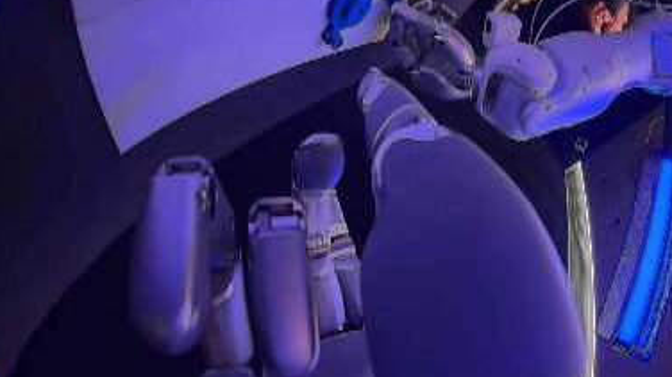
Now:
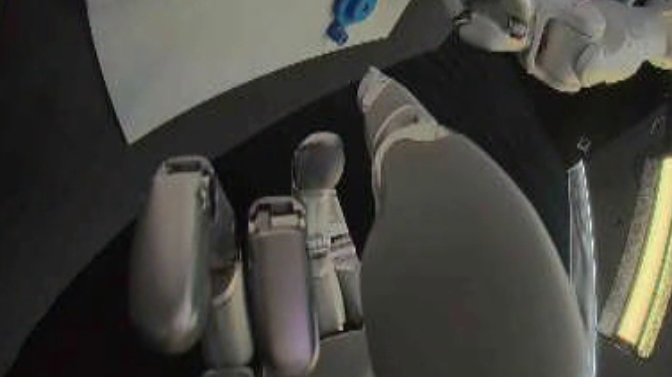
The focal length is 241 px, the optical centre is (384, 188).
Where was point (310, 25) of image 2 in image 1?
[306, 29]
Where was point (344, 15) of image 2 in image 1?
[338, 18]
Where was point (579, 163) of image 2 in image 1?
[577, 164]
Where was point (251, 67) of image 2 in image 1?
[244, 72]
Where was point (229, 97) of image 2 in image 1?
[223, 103]
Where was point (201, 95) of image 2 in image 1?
[193, 102]
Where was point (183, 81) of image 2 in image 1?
[175, 88]
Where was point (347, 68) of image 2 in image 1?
[345, 70]
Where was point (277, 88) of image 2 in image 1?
[272, 93]
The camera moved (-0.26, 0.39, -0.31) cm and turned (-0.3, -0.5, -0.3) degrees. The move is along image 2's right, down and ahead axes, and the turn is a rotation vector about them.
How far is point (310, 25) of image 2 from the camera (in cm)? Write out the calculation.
Same point in image 1: (306, 29)
Lens distortion: too large to triangulate
Depth: about 22.8 cm
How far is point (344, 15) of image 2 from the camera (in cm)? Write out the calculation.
Same point in image 1: (338, 18)
Lens distortion: too large to triangulate
Depth: about 23.9 cm
